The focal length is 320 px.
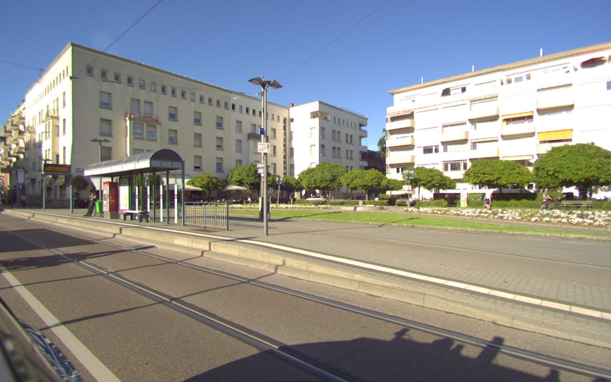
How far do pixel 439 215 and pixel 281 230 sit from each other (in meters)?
12.3

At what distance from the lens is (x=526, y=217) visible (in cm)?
1672

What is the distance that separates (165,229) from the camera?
11.5m

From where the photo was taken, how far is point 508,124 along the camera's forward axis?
143 feet

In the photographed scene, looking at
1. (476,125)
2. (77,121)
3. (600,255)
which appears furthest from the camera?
(476,125)

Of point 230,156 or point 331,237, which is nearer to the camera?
point 331,237

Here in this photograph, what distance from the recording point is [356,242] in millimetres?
8798

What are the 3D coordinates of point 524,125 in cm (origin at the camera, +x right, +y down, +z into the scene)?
(2868, -806, 4061)

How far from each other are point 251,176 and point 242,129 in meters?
12.3

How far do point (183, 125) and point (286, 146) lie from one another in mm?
22032

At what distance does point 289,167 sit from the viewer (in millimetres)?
63669

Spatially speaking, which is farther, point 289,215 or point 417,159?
point 417,159

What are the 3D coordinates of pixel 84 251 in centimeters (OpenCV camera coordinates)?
(-612, 167, 897)

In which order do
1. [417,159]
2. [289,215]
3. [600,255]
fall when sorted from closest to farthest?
1. [600,255]
2. [289,215]
3. [417,159]

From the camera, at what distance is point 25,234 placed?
43.8ft

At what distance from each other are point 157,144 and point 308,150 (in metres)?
27.3

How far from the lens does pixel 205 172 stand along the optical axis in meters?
49.3

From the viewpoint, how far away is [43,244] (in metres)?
10.3

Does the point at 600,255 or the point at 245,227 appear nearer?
the point at 600,255

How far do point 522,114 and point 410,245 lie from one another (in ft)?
143

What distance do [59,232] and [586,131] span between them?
5123 cm

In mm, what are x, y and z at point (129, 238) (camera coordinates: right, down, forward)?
(-5688, 1587, 10574)

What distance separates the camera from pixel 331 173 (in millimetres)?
42820
